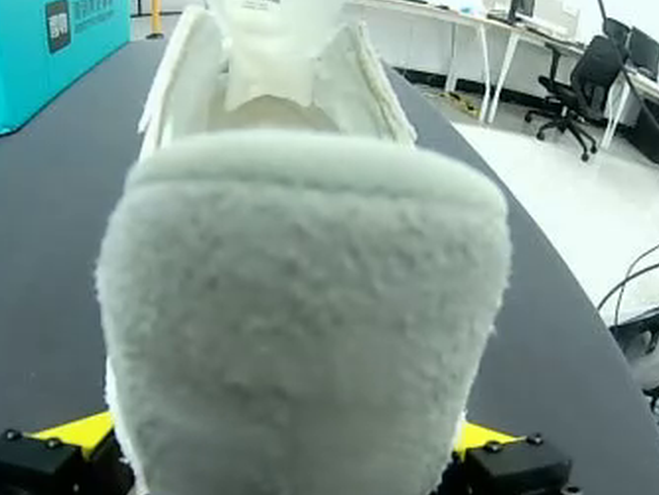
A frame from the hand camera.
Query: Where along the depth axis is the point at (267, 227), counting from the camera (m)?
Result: 0.046 m
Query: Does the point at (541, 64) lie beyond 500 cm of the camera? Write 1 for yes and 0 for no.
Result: 0
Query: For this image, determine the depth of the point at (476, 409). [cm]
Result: 14.8 cm
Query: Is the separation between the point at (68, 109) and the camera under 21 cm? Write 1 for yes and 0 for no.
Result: 0
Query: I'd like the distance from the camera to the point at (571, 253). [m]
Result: 1.661 m
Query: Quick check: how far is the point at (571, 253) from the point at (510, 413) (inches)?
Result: 72.1 in
